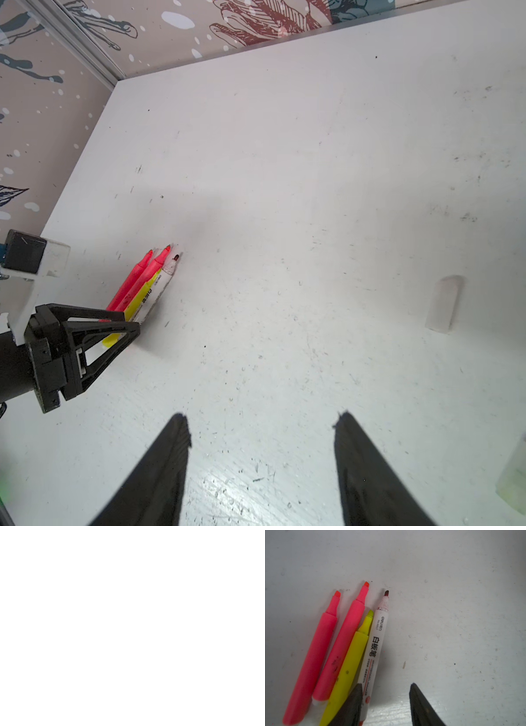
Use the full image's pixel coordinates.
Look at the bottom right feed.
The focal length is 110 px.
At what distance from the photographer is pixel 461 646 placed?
6.06 inches

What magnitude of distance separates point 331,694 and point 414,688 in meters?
0.075

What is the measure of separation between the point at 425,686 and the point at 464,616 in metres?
0.104

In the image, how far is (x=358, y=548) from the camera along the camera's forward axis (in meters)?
0.132

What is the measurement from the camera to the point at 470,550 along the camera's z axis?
7.08 inches

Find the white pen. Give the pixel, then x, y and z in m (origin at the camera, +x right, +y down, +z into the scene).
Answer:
(375, 645), at (-0.021, 0.016, 0.111)

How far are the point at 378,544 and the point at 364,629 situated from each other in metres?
0.108

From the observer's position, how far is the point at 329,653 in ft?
0.359

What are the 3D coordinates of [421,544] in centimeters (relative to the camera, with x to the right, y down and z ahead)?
(3.7, -11.1, 15.8)

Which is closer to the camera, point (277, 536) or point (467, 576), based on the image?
point (277, 536)

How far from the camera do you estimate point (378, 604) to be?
0.429 feet

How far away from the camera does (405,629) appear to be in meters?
0.136

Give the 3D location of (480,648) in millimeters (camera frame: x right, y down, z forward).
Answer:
(114, 26, 162)

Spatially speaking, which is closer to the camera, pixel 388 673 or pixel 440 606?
pixel 388 673

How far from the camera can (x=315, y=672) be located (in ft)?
0.315

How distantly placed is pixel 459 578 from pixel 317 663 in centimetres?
20.5

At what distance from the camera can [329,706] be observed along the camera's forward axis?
9.6cm

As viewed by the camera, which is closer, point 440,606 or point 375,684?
point 375,684
